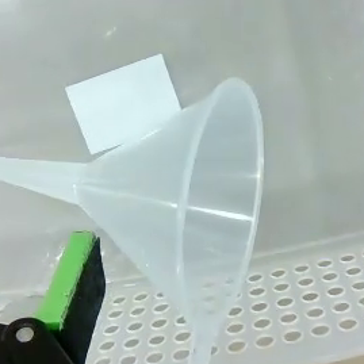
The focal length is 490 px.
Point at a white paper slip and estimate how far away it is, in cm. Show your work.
Position in the image: (119, 103)
Edge pixels: (77, 122), (172, 88)
Size in the image = √((172 − 77)² + (122 − 88)²) = 101 px
Physical size ≈ 5.1 cm
Depth = focal length × physical size / size in the image = 490 × 5.1 / 101 = 24.7 cm
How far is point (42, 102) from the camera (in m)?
0.236
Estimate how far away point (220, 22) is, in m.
0.229
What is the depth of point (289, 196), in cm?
24.6
